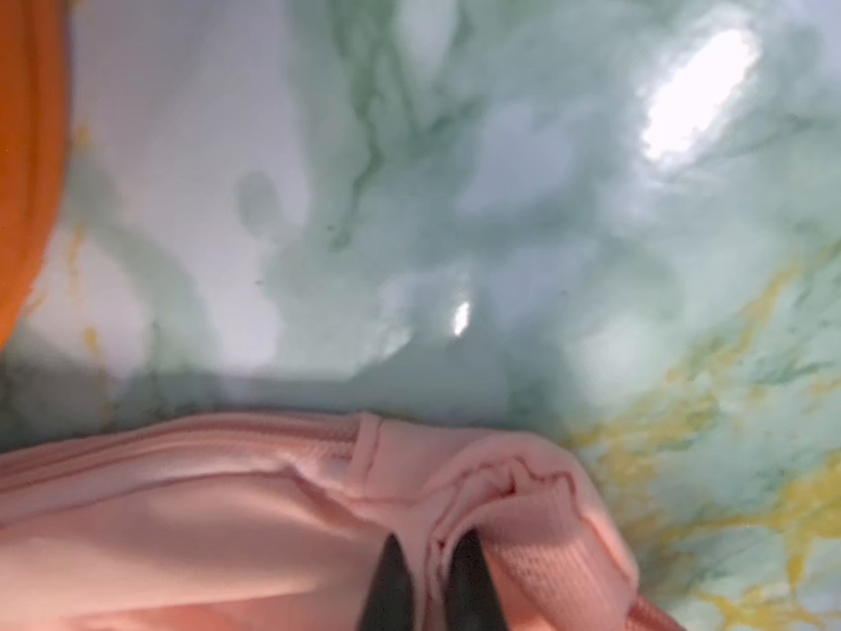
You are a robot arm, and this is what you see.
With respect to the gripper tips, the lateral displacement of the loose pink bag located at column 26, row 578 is 73 mm left.
